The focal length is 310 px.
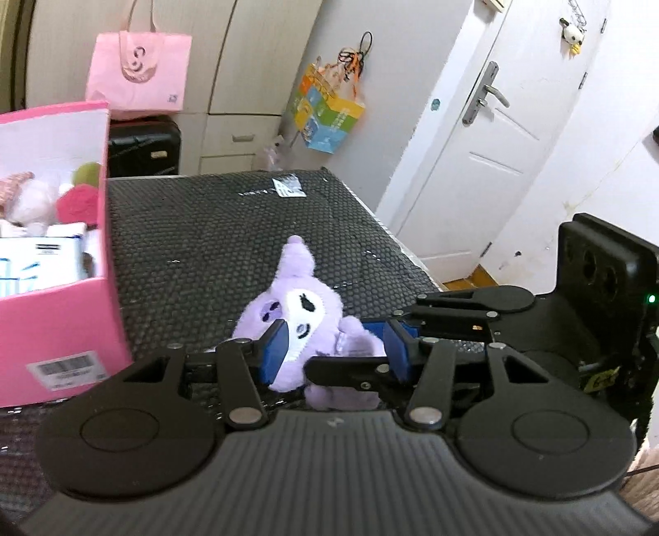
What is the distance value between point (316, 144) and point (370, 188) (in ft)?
0.72

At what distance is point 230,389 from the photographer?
68 mm

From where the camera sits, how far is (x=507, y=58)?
2.259ft

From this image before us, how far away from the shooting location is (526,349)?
136mm

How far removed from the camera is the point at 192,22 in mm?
702

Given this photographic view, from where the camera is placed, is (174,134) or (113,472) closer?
(113,472)

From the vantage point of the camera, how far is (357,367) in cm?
14.7

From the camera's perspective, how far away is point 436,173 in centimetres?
92.0

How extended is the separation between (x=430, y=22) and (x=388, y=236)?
0.67 m

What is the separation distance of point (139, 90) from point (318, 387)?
0.92 m

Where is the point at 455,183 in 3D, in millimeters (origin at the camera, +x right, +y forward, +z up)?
(431, 1002, 253)

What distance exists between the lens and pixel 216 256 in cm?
29.8

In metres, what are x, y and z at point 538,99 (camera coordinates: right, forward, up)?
(0.804, 0.888, 0.607)

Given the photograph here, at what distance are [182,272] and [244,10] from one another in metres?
1.01

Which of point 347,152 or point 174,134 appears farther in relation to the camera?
point 347,152

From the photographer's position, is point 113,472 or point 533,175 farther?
point 533,175

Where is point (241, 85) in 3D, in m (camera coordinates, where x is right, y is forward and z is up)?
(-0.345, 1.000, 0.638)

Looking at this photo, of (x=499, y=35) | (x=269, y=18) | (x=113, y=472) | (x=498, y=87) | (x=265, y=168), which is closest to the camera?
(x=113, y=472)

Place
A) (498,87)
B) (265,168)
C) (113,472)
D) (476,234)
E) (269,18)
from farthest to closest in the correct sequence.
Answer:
1. (476,234)
2. (265,168)
3. (269,18)
4. (498,87)
5. (113,472)

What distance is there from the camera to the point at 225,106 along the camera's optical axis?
1.02 m

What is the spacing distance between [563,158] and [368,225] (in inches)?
54.30

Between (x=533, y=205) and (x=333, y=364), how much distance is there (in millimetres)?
1606

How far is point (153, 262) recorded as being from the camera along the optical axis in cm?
26.1
